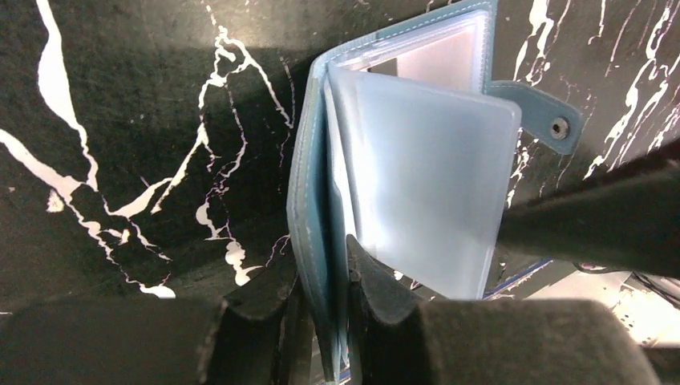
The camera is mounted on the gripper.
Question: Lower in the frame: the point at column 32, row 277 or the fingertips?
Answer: the point at column 32, row 277

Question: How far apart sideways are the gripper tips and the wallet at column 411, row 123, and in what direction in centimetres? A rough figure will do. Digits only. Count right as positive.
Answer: +3

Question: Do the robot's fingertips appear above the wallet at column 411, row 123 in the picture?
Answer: no

